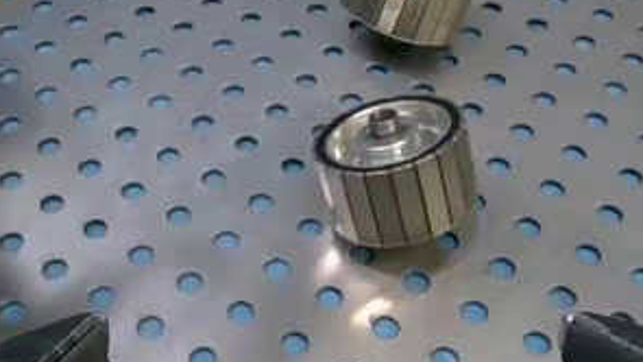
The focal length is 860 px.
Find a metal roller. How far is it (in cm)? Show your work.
Pixel: (391, 160)
Edge pixels: (323, 192), (472, 152)
Size in pixels = √((472 − 323)² + (192 − 152)²) = 154 px
Actual size ≈ 3.5 cm
Depth = focal length × actual size ÷ size in pixels = 860 × 3.5 ÷ 154 = 19.5 cm
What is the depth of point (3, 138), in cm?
24.5
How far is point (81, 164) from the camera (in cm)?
23.8
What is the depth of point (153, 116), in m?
0.247
